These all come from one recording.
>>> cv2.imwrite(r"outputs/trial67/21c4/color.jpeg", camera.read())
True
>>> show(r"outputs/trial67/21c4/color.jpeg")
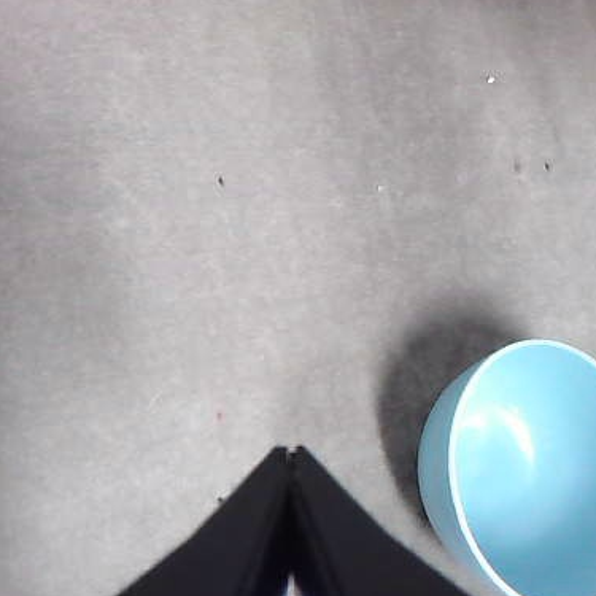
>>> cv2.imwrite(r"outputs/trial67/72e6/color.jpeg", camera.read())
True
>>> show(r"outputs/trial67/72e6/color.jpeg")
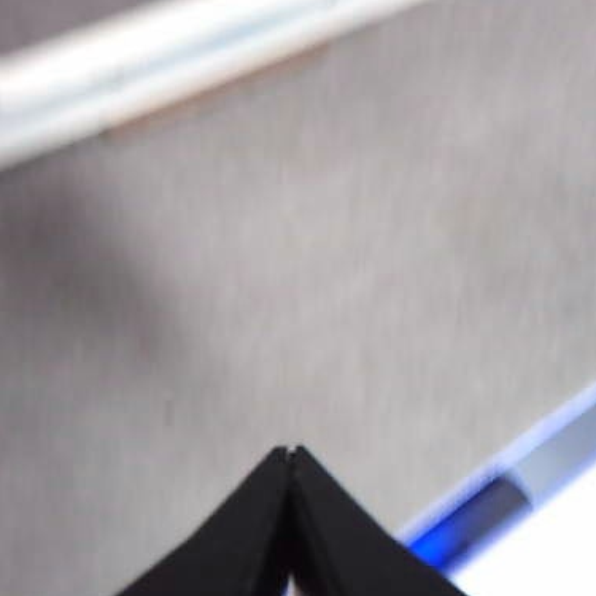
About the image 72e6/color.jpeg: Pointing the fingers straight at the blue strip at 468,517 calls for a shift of 3.4 inches right and 5.6 inches down.
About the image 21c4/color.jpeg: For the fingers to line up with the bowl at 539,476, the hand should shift 5.1 inches right.
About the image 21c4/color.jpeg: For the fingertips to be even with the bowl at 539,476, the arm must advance 8.6 inches.
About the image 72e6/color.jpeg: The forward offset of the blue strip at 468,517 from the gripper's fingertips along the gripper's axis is 7.7 inches.
